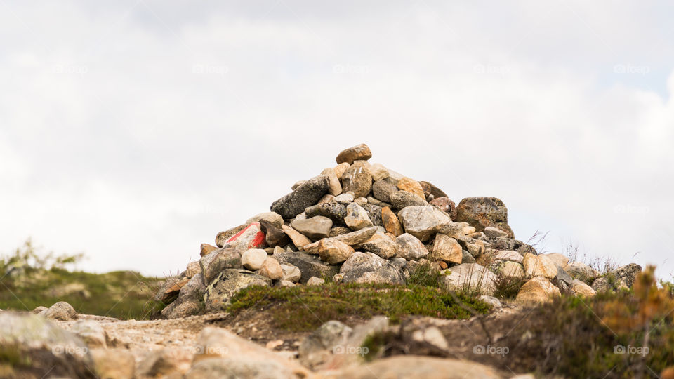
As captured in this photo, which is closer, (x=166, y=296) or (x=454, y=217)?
(x=166, y=296)

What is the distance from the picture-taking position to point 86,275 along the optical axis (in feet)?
48.5

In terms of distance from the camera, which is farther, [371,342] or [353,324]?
[353,324]

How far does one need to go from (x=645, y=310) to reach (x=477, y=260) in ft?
31.2

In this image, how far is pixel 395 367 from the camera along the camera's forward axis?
4.16 meters

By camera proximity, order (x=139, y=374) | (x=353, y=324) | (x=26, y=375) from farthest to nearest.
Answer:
(x=353, y=324)
(x=139, y=374)
(x=26, y=375)

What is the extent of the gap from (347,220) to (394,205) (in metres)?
2.48

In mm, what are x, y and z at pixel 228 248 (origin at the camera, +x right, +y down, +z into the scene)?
(-2725, 1490, 12508)

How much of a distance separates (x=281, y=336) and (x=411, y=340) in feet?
10.5

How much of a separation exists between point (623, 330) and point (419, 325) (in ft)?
6.84

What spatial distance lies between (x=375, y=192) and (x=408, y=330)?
33.7 ft

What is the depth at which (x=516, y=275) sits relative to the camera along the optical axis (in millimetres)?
13047

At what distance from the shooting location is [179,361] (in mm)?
5719

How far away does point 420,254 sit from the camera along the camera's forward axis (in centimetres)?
1298

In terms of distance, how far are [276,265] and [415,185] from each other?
20.3ft

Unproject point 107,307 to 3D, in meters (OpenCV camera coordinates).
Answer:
(-7.38, 3.77, 15.98)

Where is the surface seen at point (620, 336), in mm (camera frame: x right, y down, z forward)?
(3418, 1770, 5992)

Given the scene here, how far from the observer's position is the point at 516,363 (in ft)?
18.2

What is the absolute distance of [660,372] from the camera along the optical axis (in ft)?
19.1

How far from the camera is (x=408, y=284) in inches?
464

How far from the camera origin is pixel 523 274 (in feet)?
43.0

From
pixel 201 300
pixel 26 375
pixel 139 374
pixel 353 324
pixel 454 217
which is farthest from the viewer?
pixel 454 217

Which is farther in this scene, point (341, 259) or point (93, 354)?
point (341, 259)
